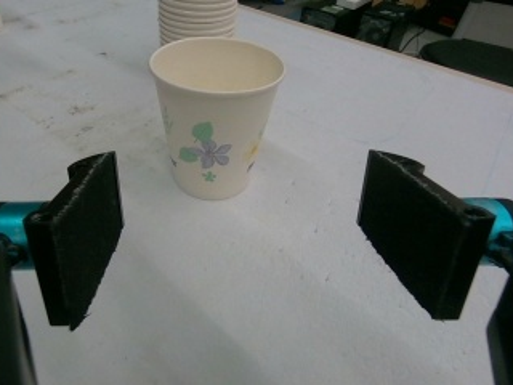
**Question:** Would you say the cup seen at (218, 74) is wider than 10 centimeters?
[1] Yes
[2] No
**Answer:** [2] No

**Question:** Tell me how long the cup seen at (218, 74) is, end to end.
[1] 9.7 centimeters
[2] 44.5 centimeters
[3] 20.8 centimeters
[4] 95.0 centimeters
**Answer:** [1] 9.7 centimeters

